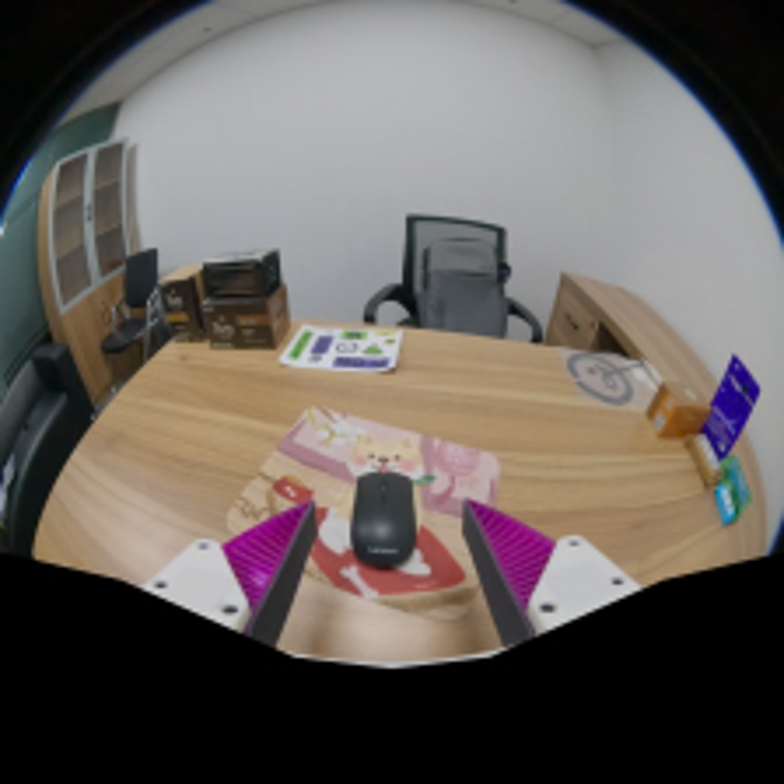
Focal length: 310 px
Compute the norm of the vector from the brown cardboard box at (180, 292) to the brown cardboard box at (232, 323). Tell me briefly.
It's about 14.7 centimetres.

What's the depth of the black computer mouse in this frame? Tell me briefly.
24.3 centimetres, roughly.

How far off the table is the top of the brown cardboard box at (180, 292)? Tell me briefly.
Its top is 14.9 centimetres up.

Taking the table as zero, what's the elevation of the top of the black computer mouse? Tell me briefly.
It reaches 3.8 centimetres.

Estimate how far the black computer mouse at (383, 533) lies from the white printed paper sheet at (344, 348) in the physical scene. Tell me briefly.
Around 36.9 centimetres.

